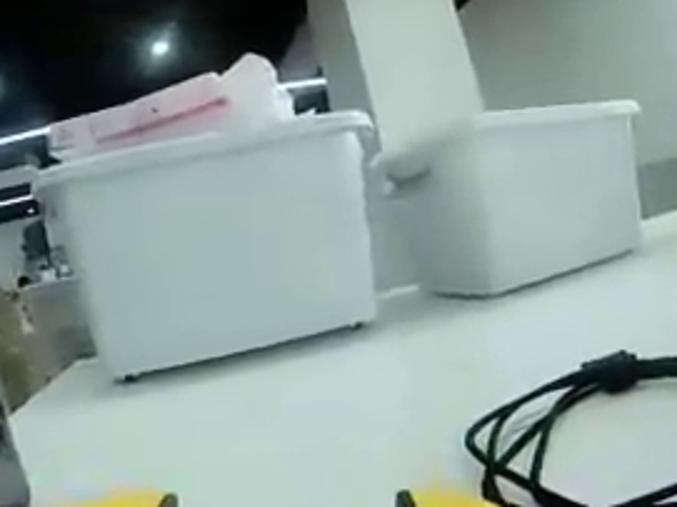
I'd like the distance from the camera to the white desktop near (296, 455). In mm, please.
310

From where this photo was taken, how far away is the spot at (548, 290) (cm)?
66.2

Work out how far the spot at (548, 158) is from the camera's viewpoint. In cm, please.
69.8

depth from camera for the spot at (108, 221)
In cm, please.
58.5

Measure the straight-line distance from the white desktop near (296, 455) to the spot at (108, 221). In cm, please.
40.4

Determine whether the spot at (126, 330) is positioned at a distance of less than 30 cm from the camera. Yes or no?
no

